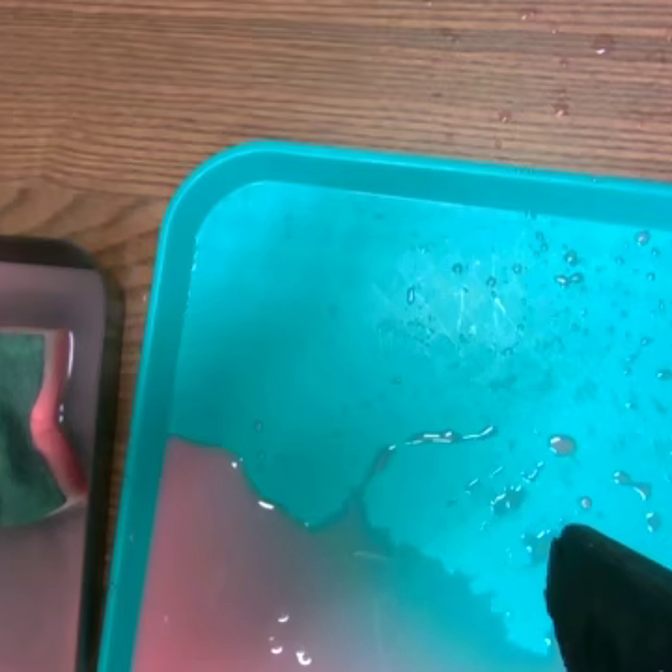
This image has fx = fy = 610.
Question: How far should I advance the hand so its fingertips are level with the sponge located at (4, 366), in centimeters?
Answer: 17.1 cm

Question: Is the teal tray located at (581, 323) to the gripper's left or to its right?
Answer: right

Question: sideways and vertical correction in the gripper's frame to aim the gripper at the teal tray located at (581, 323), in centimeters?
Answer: right by 14.5 cm and down by 4.0 cm

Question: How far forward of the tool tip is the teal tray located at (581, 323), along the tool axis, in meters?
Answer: 0.172 m

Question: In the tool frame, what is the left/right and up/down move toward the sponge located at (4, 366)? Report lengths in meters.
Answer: left by 0.113 m and down by 0.061 m

